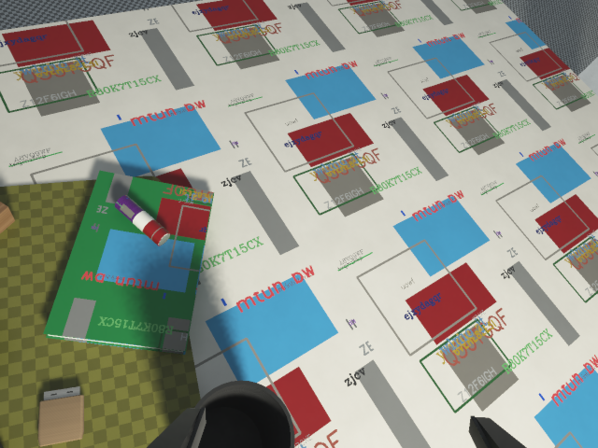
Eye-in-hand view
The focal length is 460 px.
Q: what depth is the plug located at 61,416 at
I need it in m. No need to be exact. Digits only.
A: 0.40
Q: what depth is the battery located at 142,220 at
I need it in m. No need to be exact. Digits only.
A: 0.49
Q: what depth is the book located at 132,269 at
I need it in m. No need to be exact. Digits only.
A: 0.48
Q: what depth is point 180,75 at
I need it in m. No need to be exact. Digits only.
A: 0.65
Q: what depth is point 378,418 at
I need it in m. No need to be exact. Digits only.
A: 0.49
